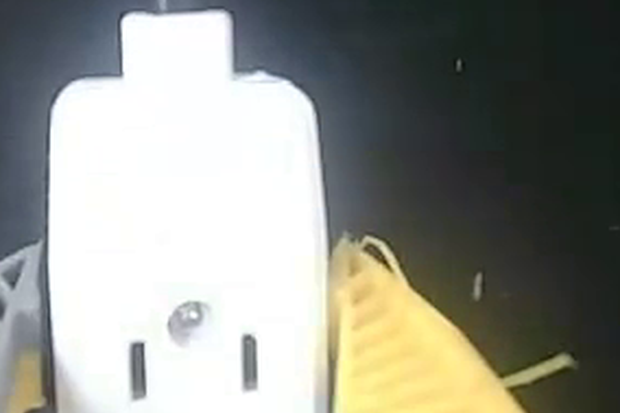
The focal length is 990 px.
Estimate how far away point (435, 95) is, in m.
0.139
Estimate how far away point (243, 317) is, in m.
0.110
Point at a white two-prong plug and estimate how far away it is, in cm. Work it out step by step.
Location: (186, 204)
Edge pixels: (48, 278), (326, 270)
Apparent span = √((326 − 48)² + (278 − 270)²) = 278 px
Actual span ≈ 3.1 cm
Depth = focal length × actual span ÷ apparent span = 990 × 3.1 ÷ 278 = 11.0 cm
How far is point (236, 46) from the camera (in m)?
0.139
